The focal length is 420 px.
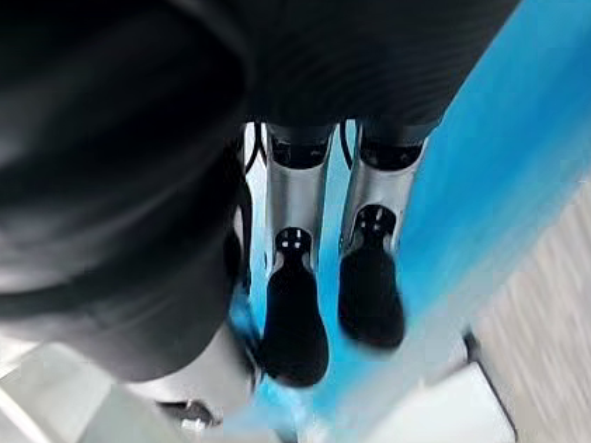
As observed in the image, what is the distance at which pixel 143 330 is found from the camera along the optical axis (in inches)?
2.80

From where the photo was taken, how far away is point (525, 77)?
0.182 meters

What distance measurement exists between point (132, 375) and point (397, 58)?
0.079 meters

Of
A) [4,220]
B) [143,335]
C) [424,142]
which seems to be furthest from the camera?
[424,142]

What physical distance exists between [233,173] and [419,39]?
3.4 centimetres

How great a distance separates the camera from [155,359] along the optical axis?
83mm

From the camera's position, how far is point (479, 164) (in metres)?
0.196

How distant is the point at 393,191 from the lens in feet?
0.397

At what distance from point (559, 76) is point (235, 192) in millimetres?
173

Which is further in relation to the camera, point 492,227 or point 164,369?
point 492,227

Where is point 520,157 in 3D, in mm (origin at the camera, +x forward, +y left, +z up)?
(201, -99, 27)

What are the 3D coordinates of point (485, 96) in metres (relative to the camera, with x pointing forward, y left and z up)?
(0.180, -0.074, 0.049)

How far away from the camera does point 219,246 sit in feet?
0.233

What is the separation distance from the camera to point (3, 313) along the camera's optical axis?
5.8 cm

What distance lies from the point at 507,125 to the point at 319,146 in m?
0.115

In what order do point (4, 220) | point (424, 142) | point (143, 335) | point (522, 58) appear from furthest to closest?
point (522, 58)
point (424, 142)
point (143, 335)
point (4, 220)

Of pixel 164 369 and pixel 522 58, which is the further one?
pixel 522 58

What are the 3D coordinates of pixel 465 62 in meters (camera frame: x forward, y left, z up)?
(0.079, -0.029, 0.027)

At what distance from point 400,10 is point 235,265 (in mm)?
53

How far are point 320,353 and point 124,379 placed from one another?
0.057 m

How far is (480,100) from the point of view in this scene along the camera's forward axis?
180mm

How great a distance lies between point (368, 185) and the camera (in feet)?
0.398
